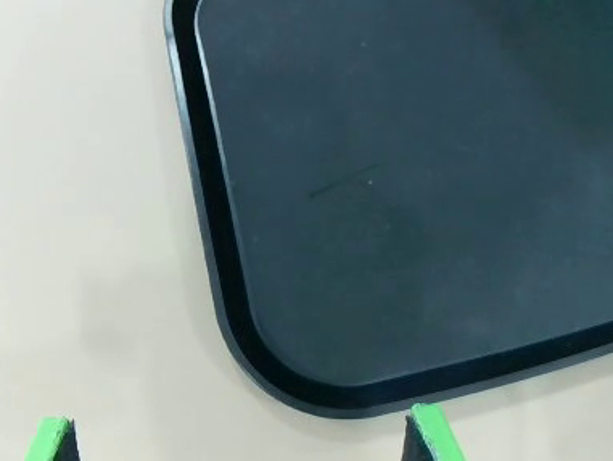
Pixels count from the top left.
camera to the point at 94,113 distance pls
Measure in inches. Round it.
11 inches

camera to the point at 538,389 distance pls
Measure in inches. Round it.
10 inches

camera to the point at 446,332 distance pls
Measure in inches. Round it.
10 inches

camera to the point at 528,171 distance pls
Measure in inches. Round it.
11 inches

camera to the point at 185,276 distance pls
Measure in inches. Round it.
11 inches

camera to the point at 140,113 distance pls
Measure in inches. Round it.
11 inches

